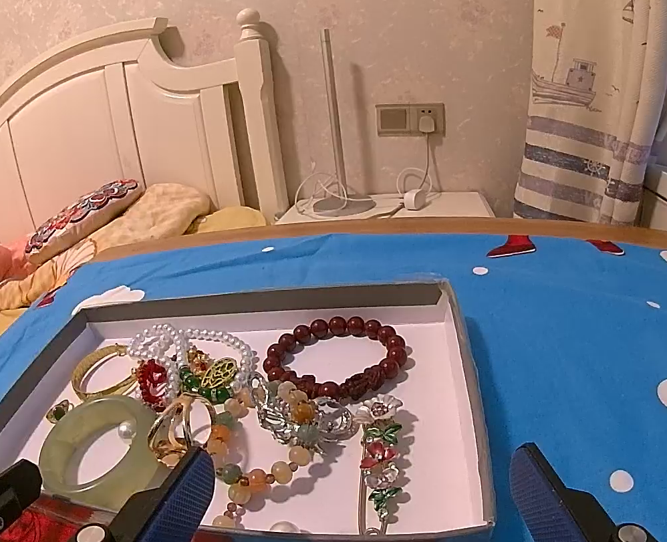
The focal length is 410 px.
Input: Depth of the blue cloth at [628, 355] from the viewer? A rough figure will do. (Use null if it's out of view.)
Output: Roughly 210 mm.
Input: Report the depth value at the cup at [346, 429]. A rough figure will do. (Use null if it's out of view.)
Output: null
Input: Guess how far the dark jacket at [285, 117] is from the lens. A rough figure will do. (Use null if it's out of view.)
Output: null
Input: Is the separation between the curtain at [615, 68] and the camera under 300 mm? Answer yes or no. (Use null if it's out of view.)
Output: No.
